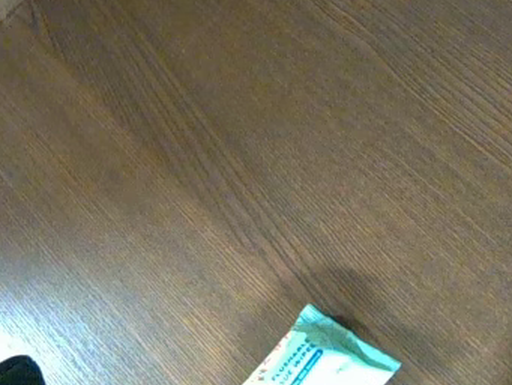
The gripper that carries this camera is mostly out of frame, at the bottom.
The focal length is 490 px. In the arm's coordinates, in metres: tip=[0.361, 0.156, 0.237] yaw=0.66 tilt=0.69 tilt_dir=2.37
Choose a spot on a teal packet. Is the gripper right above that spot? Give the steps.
Teal packet: pixel (323, 372)
Spot straight below the gripper: (352, 342)
Gap right in the image ≈ -0.016 m
Gap up in the image ≈ -0.016 m
Image right, in the arm's axes = (cos(yaw), sin(yaw)) = (cos(0.66), sin(0.66)) = (0.790, 0.613)
Image up, in the arm's axes = (-sin(yaw), cos(yaw)) = (-0.613, 0.790)
Move = gap right * image right + gap up * image up = -0.016 * (0.790, 0.613) + (-0.016) * (-0.613, 0.790) = (-0.003, -0.022) m
Target = tip + move = (0.361, 0.156) + (-0.003, -0.022) = (0.358, 0.134) m
Distance to move = sqrt((-0.003)^2 + (-0.022)^2) = 0.022 m
Lined up (within 0.02 m)? 0.022 >= 0.02, so no
